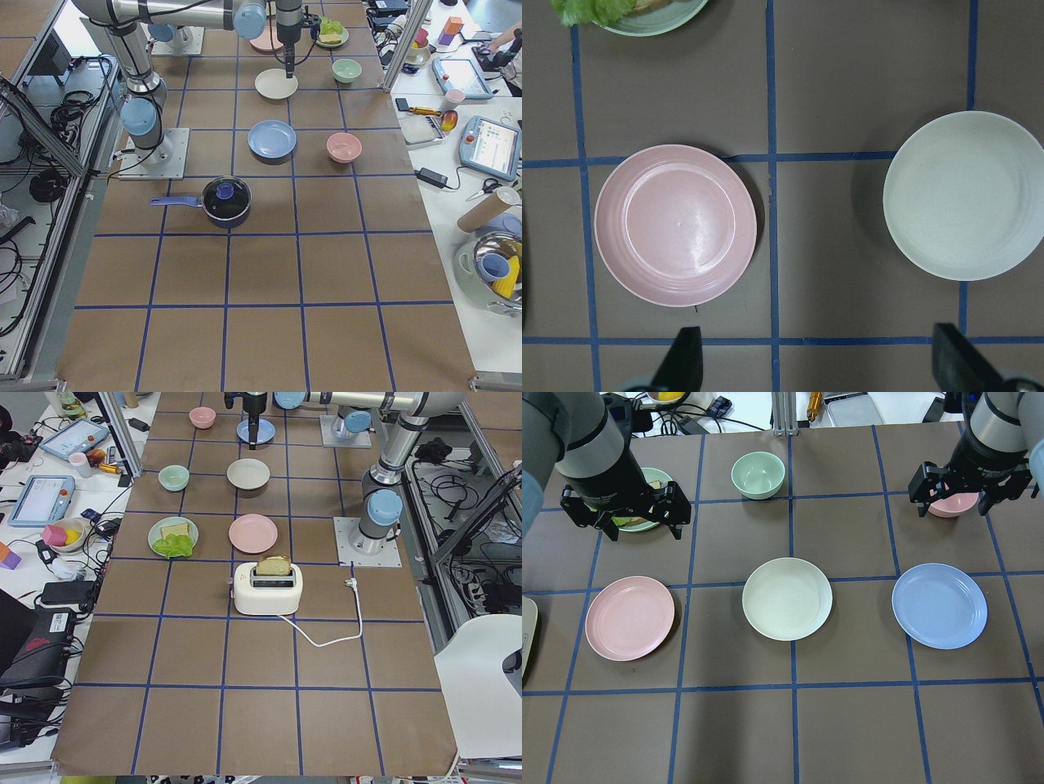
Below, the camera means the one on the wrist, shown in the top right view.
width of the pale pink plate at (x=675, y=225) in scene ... 0.202 m
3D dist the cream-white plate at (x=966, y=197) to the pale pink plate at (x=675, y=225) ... 0.367 m
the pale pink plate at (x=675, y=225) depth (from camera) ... 0.488 m
